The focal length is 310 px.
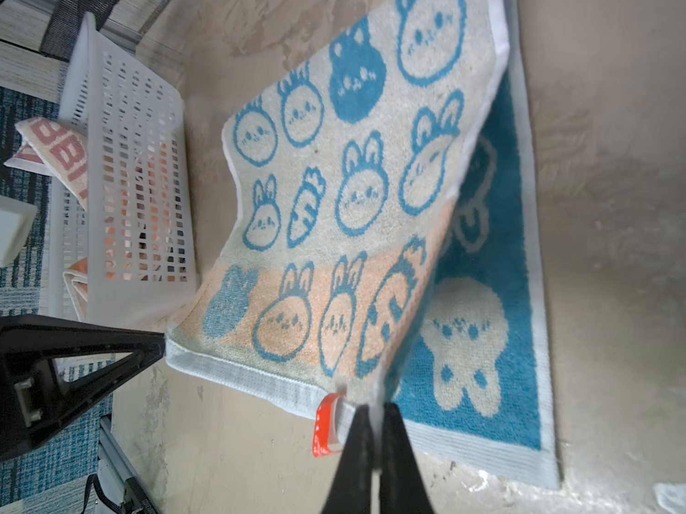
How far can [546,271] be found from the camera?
0.136 m

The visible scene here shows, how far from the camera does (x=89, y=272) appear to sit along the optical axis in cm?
30.5

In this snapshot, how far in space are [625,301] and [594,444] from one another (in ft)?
0.193

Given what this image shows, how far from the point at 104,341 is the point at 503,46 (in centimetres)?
29.2

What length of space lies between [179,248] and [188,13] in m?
0.325

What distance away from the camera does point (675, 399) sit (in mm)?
105

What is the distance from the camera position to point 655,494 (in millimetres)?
109

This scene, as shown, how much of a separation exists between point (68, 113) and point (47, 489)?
643 mm

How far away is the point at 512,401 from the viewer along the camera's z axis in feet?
0.468

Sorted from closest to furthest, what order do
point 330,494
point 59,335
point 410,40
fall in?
point 330,494
point 410,40
point 59,335

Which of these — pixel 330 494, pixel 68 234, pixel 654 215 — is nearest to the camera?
pixel 330 494

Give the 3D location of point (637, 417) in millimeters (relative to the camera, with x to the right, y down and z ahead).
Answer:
(117, 60, 113)

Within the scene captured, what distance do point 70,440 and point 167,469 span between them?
0.378 m

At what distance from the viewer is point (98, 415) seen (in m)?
0.706

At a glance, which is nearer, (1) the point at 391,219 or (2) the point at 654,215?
(2) the point at 654,215

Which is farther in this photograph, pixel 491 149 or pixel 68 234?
pixel 68 234

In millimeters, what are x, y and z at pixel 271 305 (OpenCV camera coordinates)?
(-51, 33, 237)

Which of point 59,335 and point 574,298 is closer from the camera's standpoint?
point 574,298

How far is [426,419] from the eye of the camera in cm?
17.2

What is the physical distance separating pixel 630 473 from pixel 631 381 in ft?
0.113

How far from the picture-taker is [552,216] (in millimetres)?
135

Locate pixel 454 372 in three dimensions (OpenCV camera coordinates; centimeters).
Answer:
(6.0, 5.8, 16.2)

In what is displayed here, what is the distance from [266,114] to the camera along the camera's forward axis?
0.880ft
